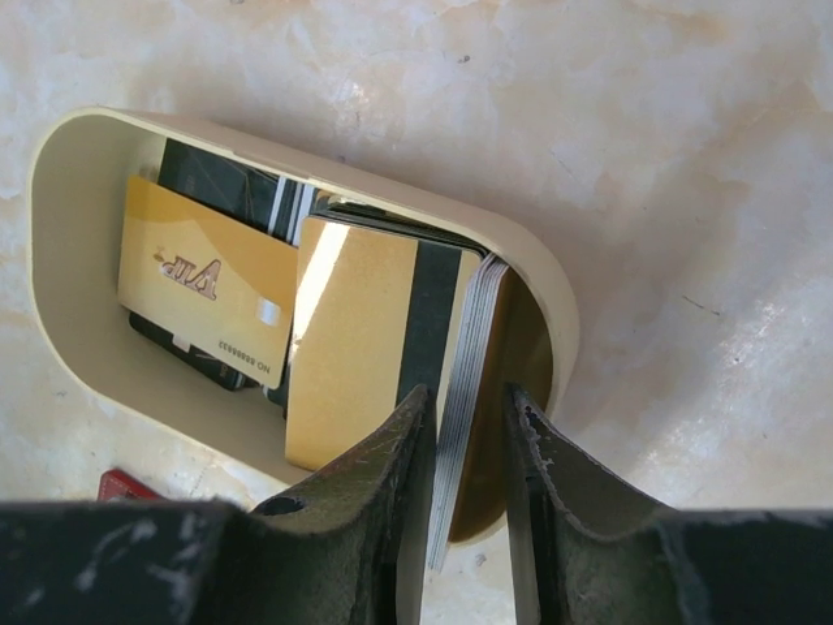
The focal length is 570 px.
lateral offset of the tan tray at 63,261 from the gripper fingers? I need it in centimeters. Answer: 14.9 cm to the left
Distance from the jaw tips to the tan tray at 63,261 along the approach axis? I need it in centimeters. Answer: 6.6 cm
